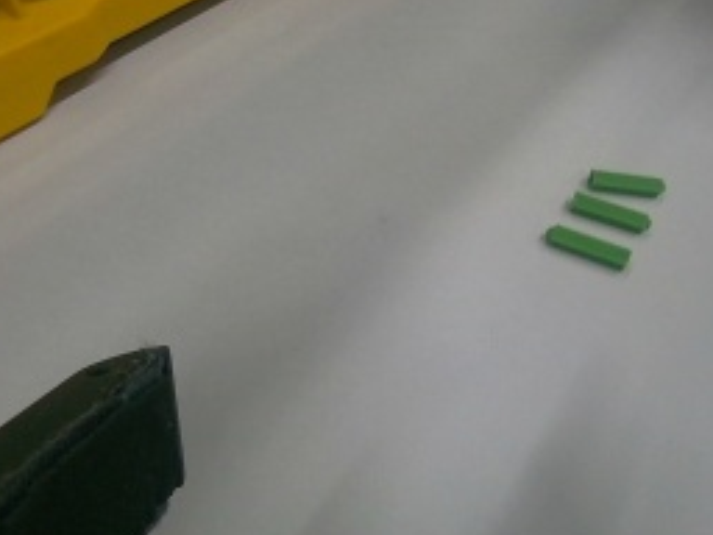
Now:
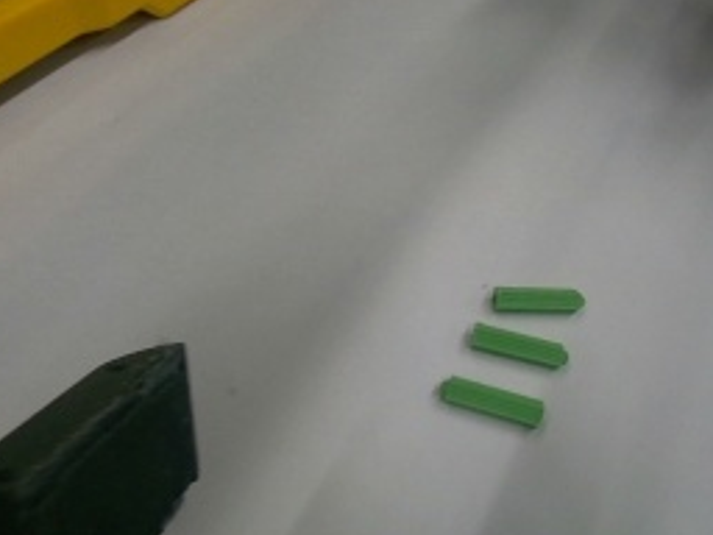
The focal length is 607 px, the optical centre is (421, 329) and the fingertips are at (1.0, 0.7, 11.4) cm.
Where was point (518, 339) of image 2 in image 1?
[611, 206]
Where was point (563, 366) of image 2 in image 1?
[647, 231]
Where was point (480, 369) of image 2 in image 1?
[579, 224]
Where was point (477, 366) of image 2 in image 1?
[576, 222]
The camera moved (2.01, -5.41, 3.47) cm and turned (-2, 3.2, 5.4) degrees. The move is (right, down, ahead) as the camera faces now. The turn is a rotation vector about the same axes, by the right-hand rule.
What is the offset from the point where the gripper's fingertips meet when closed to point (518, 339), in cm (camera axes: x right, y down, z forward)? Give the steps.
Same point in image 1: (611, 206)
Lens distortion: small
Corrected for the turn = (611, 206) rotated by (2, -3.2, -5.4) degrees = (563, 170)
Disparity in y = 170 - 339 = -169 px
Pixels from centre = 170 - 329 = -159 px
Depth = (focal length * move down - pixels from centre * move ahead) / disparity = (607 * (-5.41) - (-159) * 3.47) / (-169) = (-3283.87 - (-551.73)) / (-169) = -2732.14 / (-169) = 16.2 cm
Right of the camera = (x - centre x) * depth / focal length = (518 - 421) * 16.2 / 607 = 2.6 cm
Down from the camera = (y - centre y) * depth / focal length = (339 - 329) * 16.2 / 607 = 0.3 cm
Offset = (right, down, depth) - fingertips = (2.6, 0.3, 16.2) - (1.0, 0.7, 11.4) = (1.6, -0.4, 4.8) cm
Between the fingers? no
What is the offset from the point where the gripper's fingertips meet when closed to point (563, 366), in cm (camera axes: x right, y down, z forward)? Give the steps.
Same point in image 1: (647, 231)
Lens distortion: small
Corrected for the turn = (647, 231) rotated by (2, -3.2, -5.4) degrees = (600, 192)
Disparity in y = 192 - 366 = -174 px
Pixels from centre = 192 - 329 = -137 px
Depth = (focal length * move down - pixels from centre * move ahead) / disparity = (607 * (-5.41) - (-137) * 3.47) / (-174) = (-3283.87 - (-475.39)) / (-174) = -2808.48 / (-174) = 16.1 cm
Right of the camera = (x - centre x) * depth / focal length = (563 - 421) * 16.1 / 607 = 3.8 cm
Down from the camera = (y - centre y) * depth / focal length = (366 - 329) * 16.1 / 607 = 1.0 cm
Offset = (right, down, depth) - fingertips = (3.8, 1.0, 16.1) - (1.0, 0.7, 11.4) = (2.8, 0.3, 4.7) cm
Between the fingers? no
